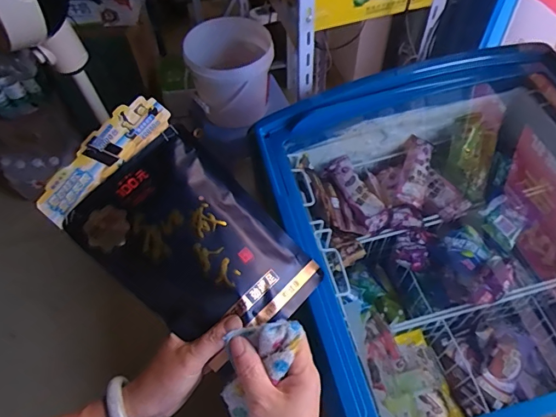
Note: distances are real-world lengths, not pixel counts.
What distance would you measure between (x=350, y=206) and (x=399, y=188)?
0.364 ft

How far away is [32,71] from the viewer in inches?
56.71

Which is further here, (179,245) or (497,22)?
(497,22)

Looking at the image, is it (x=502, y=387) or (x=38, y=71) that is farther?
(x=38, y=71)

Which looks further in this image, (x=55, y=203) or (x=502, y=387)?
(x=502, y=387)

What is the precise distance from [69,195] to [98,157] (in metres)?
0.050

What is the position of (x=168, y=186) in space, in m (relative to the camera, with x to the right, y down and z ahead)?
(-0.109, -0.022, 0.437)

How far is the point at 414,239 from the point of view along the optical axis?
87.5 centimetres

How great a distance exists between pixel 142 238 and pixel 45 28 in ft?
2.794

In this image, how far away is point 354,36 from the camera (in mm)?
1680

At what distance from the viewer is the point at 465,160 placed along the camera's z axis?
3.010 ft

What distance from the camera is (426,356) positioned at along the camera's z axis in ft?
2.050

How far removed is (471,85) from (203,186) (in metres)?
0.743

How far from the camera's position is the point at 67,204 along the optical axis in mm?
444

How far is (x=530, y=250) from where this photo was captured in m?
1.440

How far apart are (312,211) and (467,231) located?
0.305 metres

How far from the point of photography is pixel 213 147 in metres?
1.293

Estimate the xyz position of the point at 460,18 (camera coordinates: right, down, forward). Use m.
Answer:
(0.827, -0.856, 1.962)

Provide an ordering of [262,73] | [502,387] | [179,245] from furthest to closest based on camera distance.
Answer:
1. [262,73]
2. [502,387]
3. [179,245]

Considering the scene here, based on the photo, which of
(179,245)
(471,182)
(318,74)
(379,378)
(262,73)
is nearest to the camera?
(179,245)

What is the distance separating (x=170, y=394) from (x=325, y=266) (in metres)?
0.398

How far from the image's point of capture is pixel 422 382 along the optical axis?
607 millimetres

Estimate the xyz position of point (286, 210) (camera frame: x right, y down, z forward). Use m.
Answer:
(0.016, 0.004, 0.793)
